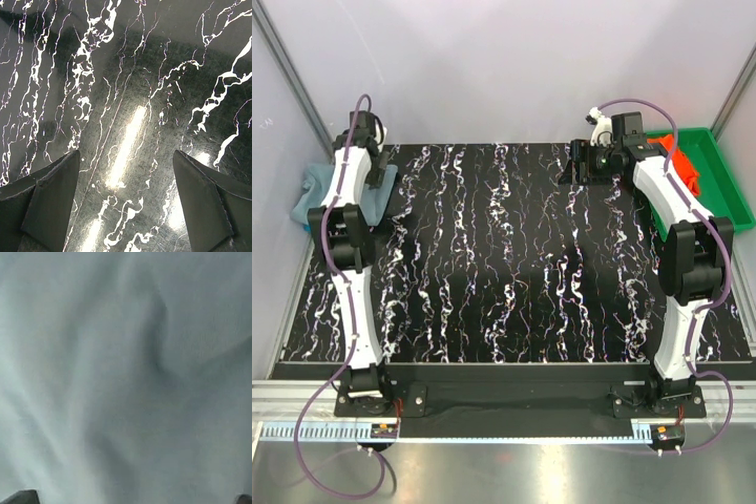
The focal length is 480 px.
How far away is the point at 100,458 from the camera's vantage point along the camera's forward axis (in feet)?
0.565

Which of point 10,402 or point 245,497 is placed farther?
point 10,402

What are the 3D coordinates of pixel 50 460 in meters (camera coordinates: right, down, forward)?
(-0.031, 0.034, 0.191)

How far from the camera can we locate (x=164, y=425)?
0.165m

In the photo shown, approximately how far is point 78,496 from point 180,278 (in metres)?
0.090

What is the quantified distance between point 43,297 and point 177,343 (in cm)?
5.0

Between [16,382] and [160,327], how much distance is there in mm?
63

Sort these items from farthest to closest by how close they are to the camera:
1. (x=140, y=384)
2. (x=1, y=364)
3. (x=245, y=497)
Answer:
(x=1, y=364)
(x=140, y=384)
(x=245, y=497)

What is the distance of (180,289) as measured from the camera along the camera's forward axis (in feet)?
0.494

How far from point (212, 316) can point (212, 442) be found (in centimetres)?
4.2

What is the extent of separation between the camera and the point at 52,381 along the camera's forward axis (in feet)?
0.576

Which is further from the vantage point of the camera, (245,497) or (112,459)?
(112,459)

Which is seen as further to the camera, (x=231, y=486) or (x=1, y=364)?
(x=1, y=364)

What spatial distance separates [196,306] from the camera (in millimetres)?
150

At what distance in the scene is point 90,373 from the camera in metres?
0.167

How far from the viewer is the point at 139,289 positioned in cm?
15.5

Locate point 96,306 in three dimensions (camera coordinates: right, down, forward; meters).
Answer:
(-0.010, -0.023, 0.162)

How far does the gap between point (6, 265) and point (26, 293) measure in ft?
0.042

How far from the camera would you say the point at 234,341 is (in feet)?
0.487

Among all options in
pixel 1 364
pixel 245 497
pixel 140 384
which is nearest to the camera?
pixel 245 497

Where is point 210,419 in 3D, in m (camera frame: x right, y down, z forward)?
(0.028, 0.014, 0.158)

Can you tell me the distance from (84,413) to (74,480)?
0.029m

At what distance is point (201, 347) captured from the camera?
152mm
